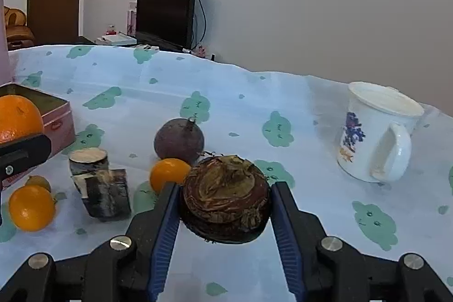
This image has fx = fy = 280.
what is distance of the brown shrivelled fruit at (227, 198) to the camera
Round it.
roughly 10 cm

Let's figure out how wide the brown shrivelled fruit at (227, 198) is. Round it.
roughly 3 cm

